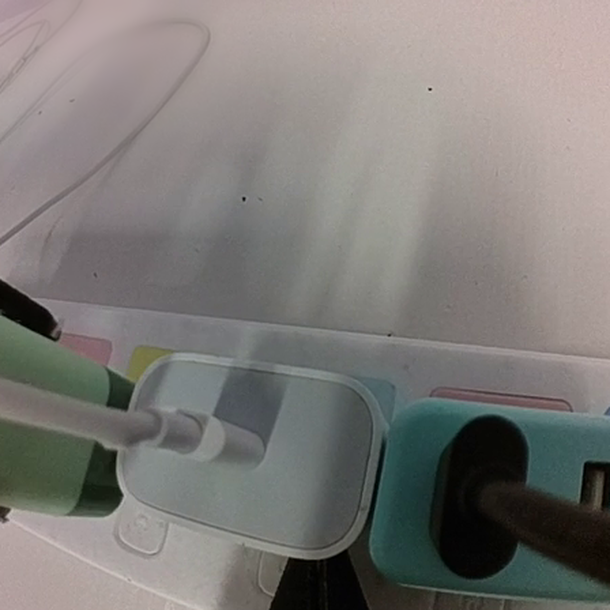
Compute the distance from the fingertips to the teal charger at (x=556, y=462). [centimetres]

6.1cm

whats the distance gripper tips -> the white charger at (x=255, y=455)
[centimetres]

4.5cm

